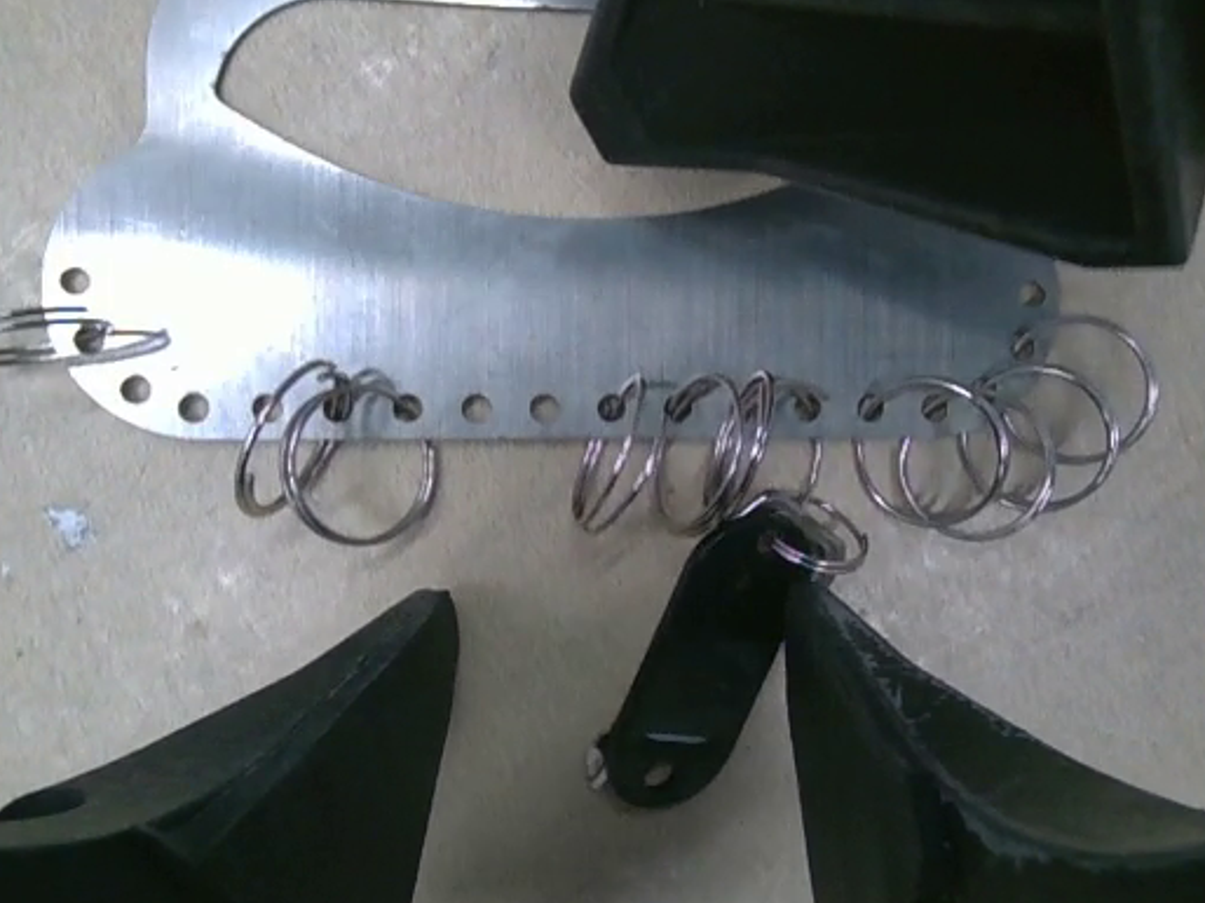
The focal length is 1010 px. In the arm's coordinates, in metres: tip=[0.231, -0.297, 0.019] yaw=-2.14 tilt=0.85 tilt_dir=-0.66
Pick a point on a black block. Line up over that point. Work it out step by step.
Black block: at (908, 52)
Where the gripper would land: (618, 600)
Offset right in the picture ≈ 0.025 m
Offset up in the picture ≈ 0.062 m
Picture right, in the arm's axes = (cos(yaw), sin(yaw)) = (cos(-2.14), sin(-2.14)) = (-0.539, -0.842)
Picture up, in the arm's axes = (-sin(yaw), cos(yaw)) = (0.842, -0.539)
Move = offset right × picture right + offset up × picture up = 0.025 × (-0.539, -0.842) + 0.062 × (0.842, -0.539) = (0.039, -0.054) m
Target = tip + move = (0.231, -0.297) + (0.039, -0.054) = (0.270, -0.351) m
Distance to move = √(0.039² + (-0.054)²) = 0.067 m
Lined up before the move (within 0.02 m)? 0.067 ≥ 0.02, so no
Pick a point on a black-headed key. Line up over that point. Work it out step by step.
Black-headed key: at (709, 650)
Where the gripper would land: (618, 600)
Offset right in the picture ≈ 0.013 m
Offset up in the picture ≈ -0.007 m
Picture right, in the arm's axes = (cos(yaw), sin(yaw)) = (cos(-2.14), sin(-2.14)) = (-0.539, -0.842)
Picture up, in the arm's axes = (-sin(yaw), cos(yaw)) = (0.842, -0.539)
Move = offset right × picture right + offset up × picture up = 0.013 × (-0.539, -0.842) + (-0.007) × (0.842, -0.539) = (-0.013, -0.007) m
Target = tip + move = (0.231, -0.297) + (-0.013, -0.007) = (0.218, -0.304) m
Distance to move = √((-0.013)² + (-0.007)²) = 0.015 m
Lined up before the move (within 0.02 m)? 0.015 < 0.02, so yes
